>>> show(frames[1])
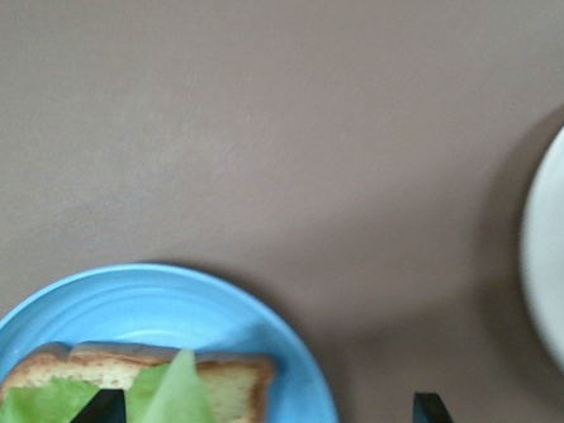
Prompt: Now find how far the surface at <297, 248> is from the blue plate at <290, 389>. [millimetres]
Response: 73 mm

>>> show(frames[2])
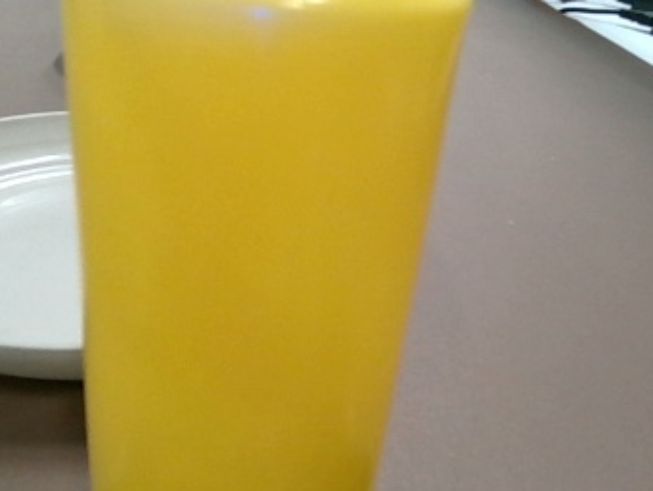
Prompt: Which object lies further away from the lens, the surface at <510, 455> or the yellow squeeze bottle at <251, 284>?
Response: The surface at <510, 455>

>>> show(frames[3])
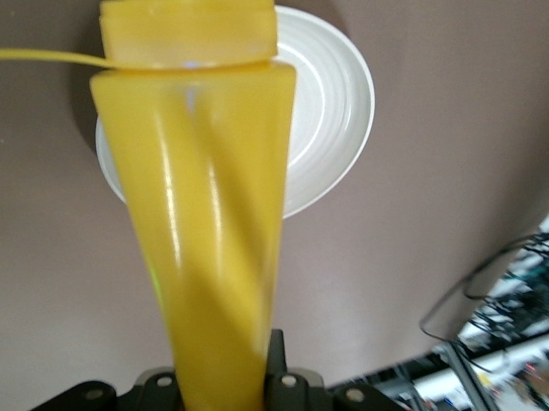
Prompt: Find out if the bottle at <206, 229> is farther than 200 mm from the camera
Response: No

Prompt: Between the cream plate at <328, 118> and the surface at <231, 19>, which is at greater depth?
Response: The cream plate at <328, 118>

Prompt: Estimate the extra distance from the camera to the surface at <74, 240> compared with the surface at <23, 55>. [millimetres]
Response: 143 mm

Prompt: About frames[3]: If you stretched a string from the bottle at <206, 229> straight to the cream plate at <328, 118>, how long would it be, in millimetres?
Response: 252 mm

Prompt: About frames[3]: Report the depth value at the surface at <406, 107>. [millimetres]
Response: 354 mm

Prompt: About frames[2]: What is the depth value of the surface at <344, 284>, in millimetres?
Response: 87 mm

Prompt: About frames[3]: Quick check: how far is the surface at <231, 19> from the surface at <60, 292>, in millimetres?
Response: 431 mm

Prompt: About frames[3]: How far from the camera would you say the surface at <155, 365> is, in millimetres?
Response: 680 mm

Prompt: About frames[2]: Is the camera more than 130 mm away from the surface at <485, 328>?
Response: Yes

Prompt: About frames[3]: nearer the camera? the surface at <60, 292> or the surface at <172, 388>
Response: The surface at <172, 388>

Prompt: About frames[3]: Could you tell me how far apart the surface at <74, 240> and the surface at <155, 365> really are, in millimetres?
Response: 409 mm

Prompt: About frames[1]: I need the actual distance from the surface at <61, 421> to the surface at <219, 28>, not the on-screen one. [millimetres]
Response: 209 mm

